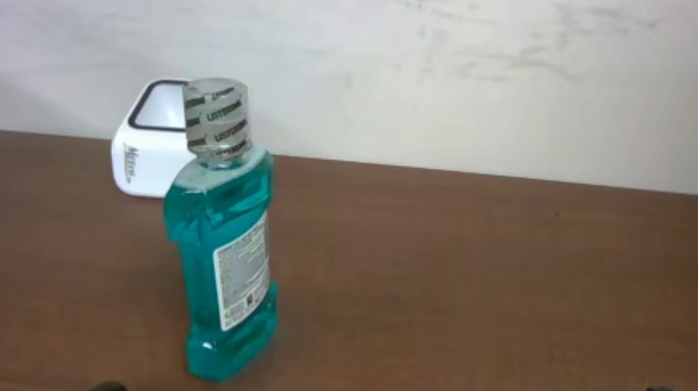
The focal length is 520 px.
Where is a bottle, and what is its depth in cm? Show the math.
Location: (221, 190)
Opposite edges: (168, 231), (266, 228)
Apparent span = sqrt((266 - 168)^2 + (231 - 228)^2) = 98 px
Real span ≈ 5.4 cm
Distance = focal length * real span / apparent span = 520 * 5.4 / 98 = 28.7 cm
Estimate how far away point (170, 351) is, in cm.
33.8
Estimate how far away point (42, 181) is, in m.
0.536
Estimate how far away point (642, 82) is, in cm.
56.0
